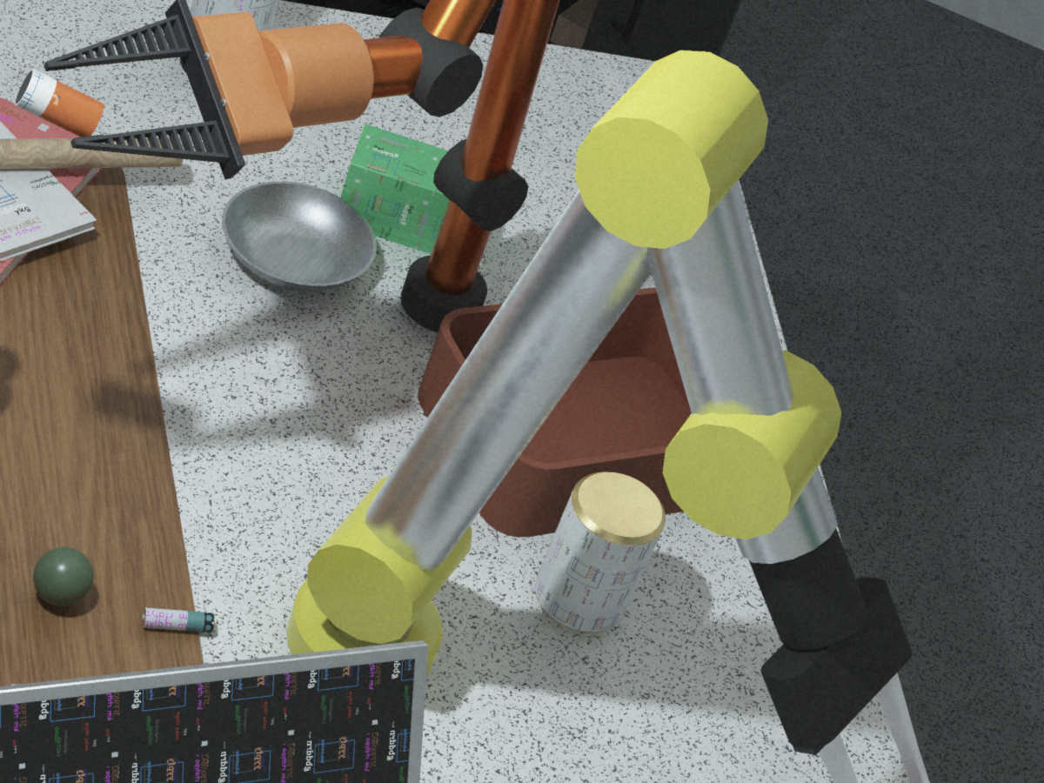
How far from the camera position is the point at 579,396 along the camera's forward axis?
1992mm

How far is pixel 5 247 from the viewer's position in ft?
6.197

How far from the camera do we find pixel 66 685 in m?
1.395

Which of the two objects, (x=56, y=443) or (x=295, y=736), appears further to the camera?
(x=56, y=443)

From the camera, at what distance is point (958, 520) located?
11.028 ft

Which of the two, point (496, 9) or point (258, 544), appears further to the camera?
point (496, 9)

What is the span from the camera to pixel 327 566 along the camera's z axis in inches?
64.09

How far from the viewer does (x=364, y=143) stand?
2.054 meters

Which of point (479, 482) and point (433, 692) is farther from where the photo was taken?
point (433, 692)

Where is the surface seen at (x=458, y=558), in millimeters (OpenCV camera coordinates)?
(-45, 119, 1670)

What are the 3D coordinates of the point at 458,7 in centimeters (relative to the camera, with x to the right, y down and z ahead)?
(-4.4, -27.1, 164.4)

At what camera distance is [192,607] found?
5.602 ft

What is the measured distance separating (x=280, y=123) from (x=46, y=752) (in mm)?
443

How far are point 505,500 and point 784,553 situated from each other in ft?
1.340

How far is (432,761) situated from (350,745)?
0.616ft

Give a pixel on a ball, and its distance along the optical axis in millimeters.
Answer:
(63, 576), 1646 millimeters

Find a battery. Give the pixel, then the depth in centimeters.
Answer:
[59, 103], 147.3 centimeters

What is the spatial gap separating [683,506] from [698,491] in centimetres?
1.8

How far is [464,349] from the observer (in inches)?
76.44
